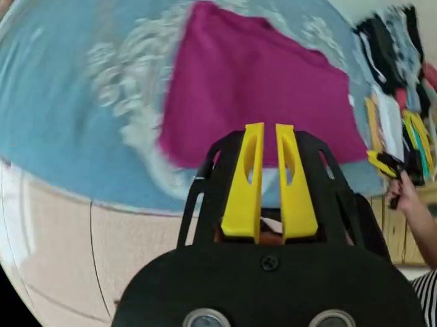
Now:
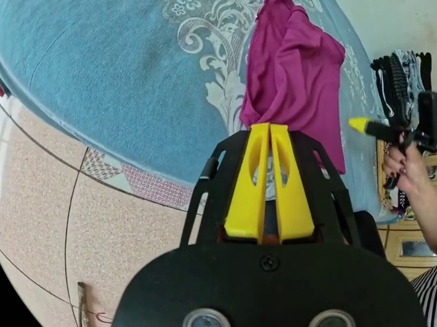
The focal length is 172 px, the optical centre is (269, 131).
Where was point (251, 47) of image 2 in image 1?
[166, 71]
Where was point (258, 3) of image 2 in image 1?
[180, 16]
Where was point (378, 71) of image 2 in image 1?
[360, 35]
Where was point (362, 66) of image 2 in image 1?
[339, 35]
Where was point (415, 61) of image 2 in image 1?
[399, 18]
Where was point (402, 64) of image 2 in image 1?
[386, 23]
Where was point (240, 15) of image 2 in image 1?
[155, 42]
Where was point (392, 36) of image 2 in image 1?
out of view
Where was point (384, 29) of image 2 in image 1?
out of view
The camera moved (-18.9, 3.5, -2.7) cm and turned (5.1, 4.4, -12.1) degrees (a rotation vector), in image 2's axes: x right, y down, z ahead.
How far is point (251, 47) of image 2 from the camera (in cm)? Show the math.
In image 1: (166, 71)
Lens distortion: too large to triangulate
Depth ≈ 36.2 cm
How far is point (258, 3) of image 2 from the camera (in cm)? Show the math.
In image 1: (180, 16)
Lens distortion: too large to triangulate
Depth ≈ 42.9 cm
